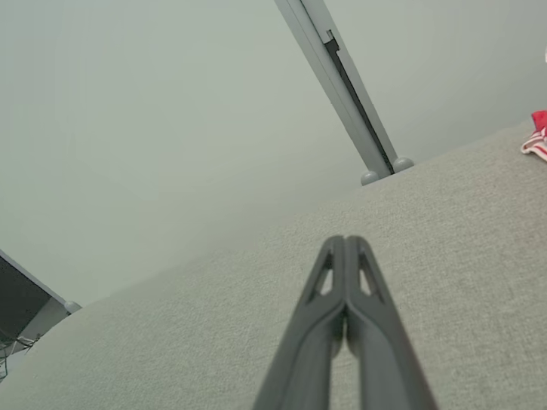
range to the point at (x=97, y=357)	0.457 m.
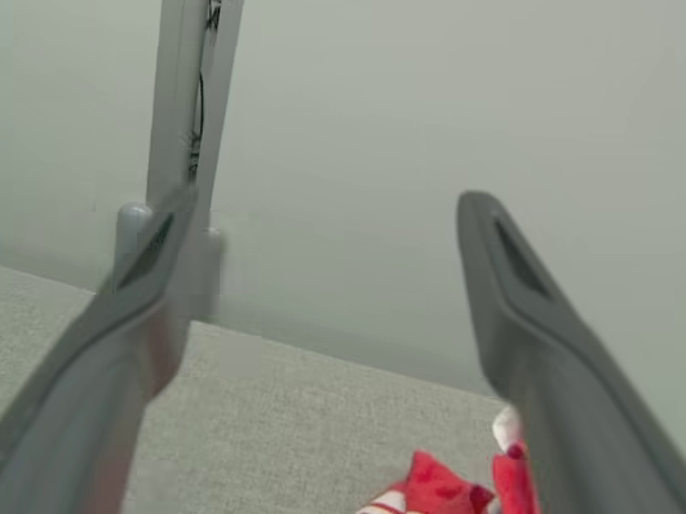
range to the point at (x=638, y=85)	0.502 m.
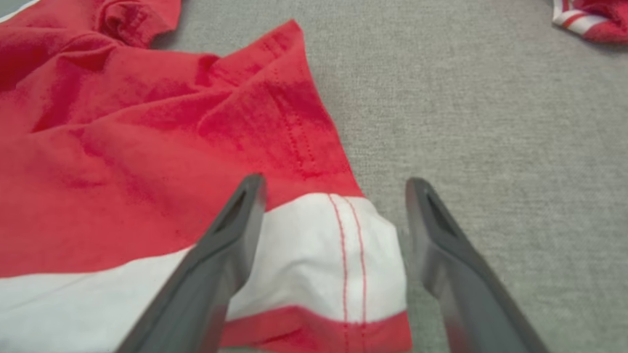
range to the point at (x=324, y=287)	0.097 m.
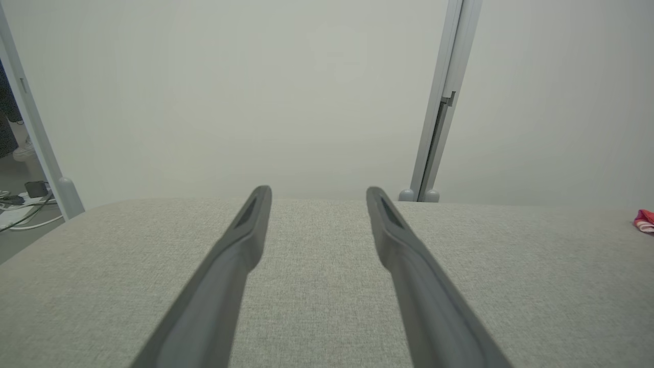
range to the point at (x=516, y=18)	0.527 m.
